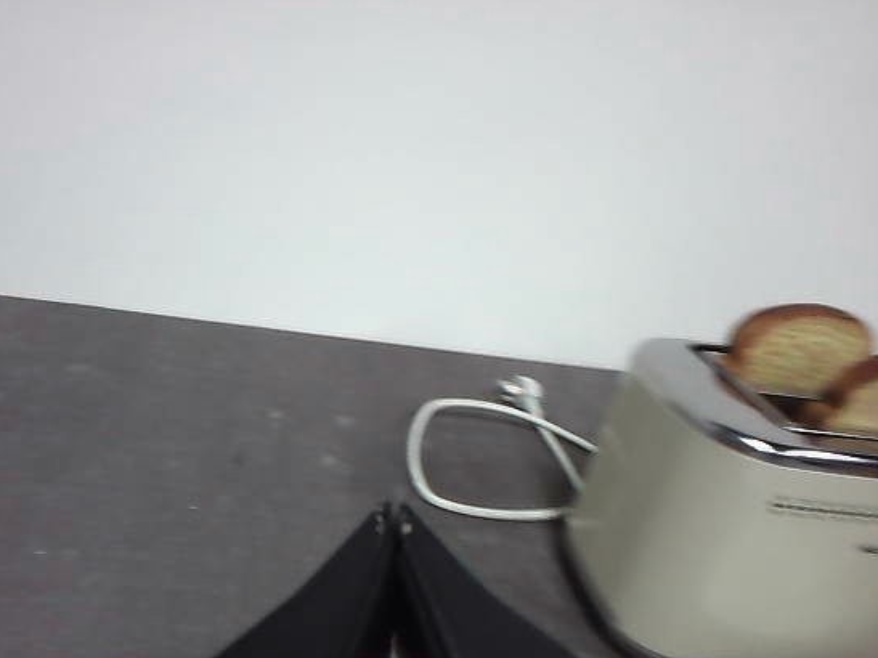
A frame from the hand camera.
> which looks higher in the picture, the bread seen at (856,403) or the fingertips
the bread seen at (856,403)
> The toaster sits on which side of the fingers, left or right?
right
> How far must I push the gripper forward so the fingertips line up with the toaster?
roughly 240 mm
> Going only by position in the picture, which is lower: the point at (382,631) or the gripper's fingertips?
the point at (382,631)
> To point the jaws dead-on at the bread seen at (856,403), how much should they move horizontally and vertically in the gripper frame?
258 mm to the right, 82 mm down
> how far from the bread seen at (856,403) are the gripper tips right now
roughly 377 mm
